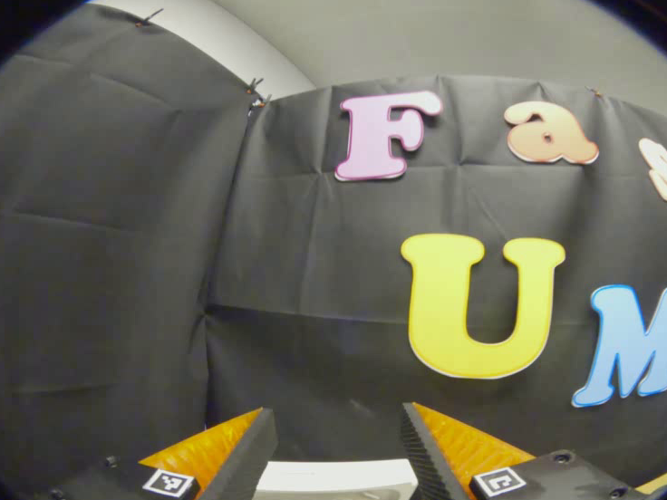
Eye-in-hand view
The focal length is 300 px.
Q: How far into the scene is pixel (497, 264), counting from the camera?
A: It's 0.495m away.
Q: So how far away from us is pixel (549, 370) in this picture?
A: Roughly 0.394m.
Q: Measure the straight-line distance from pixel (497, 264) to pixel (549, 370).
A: 0.265m
